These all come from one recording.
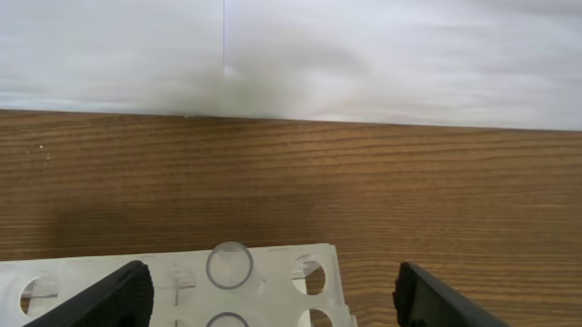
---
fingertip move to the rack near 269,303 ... left 0.1 inches, down 1.8 inches, forward 1.2 inches
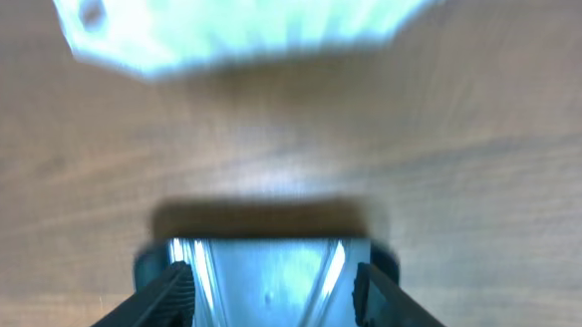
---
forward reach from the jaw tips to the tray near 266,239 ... 5.2 inches
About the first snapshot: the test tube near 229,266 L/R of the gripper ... left
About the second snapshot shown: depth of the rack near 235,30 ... 8.1 inches
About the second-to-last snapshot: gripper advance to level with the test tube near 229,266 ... 1.6 inches
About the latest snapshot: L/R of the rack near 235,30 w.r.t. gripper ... left
